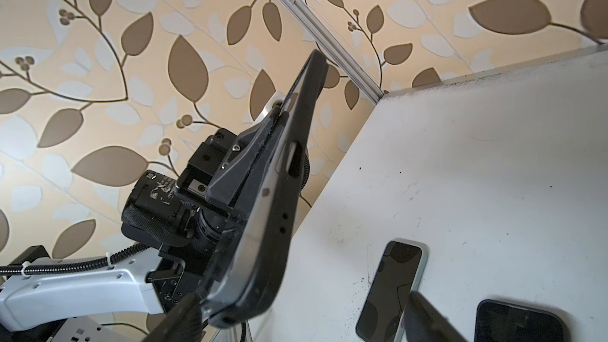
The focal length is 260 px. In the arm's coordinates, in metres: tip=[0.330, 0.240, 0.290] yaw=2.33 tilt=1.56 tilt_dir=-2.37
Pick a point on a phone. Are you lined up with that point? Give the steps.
Phone: at (396, 278)
Spot straight below the gripper: (300, 307)
Gap right in the picture: about -0.070 m, ignoring height (the point only appears right of the landing spot because of the viewpoint)
Gap up in the picture: about 0.206 m
Picture right, in the arm's axes = (cos(yaw), sin(yaw)) = (cos(2.33), sin(2.33)) = (-0.688, 0.725)
Picture up, in the arm's axes = (-sin(yaw), cos(yaw)) = (-0.725, -0.688)
Move = gap right * picture right + gap up * picture up = -0.070 * (-0.688, 0.725) + 0.206 * (-0.725, -0.688) = (-0.101, -0.192) m
Goal = tip + move = (0.330, 0.240) + (-0.101, -0.192) = (0.229, 0.048) m
Length of the move = sqrt((-0.101)^2 + (-0.192)^2) = 0.217 m
Lined up (within 0.02 m)? 0.217 >= 0.02, so no
